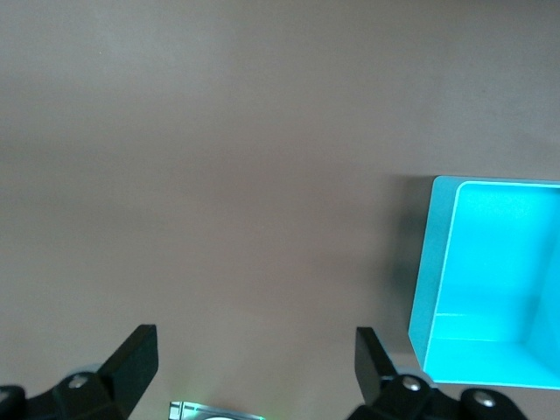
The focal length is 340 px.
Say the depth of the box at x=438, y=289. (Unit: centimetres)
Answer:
The distance from the camera to the box at x=438, y=289 is 48.7cm.
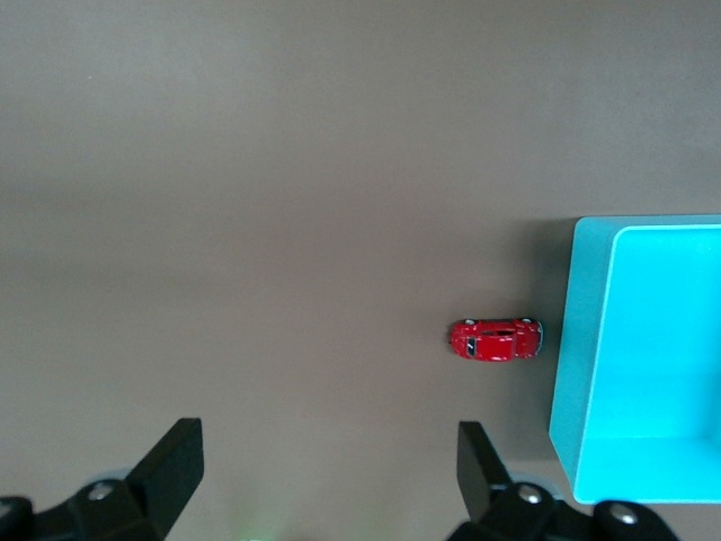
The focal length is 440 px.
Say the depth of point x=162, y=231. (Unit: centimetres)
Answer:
The distance from the camera to point x=162, y=231 is 50.6cm.
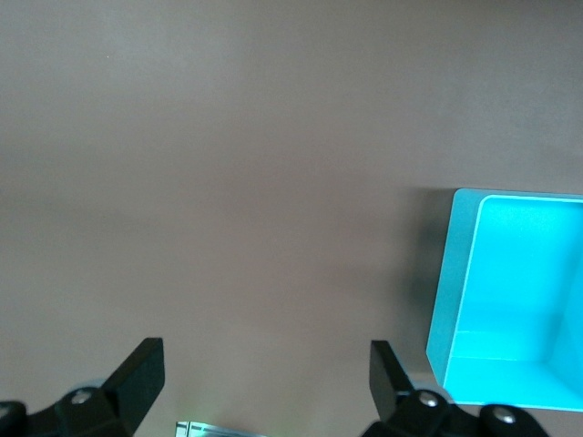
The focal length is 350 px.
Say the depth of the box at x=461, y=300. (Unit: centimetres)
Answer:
The distance from the camera to the box at x=461, y=300 is 48.6cm.
